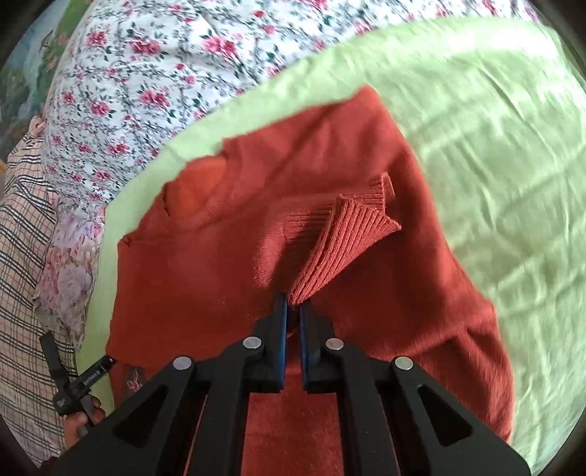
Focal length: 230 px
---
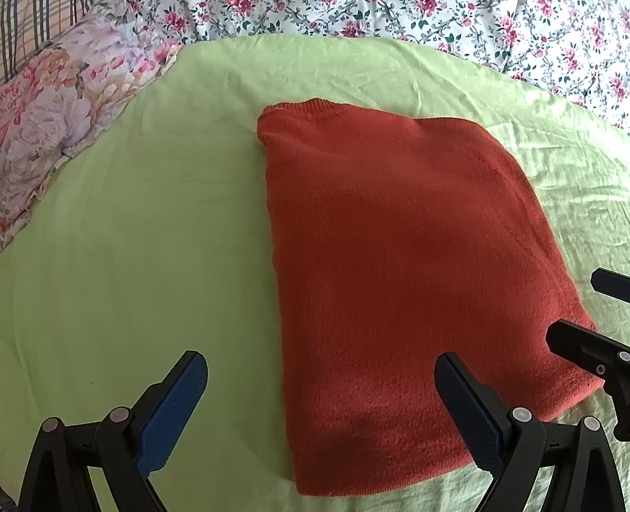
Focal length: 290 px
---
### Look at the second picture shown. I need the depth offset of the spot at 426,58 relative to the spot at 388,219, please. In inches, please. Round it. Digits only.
6

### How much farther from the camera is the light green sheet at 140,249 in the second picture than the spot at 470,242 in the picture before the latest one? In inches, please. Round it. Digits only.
4

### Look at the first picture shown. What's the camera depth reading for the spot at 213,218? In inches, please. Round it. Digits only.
9

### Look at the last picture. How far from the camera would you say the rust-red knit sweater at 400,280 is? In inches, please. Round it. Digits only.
6

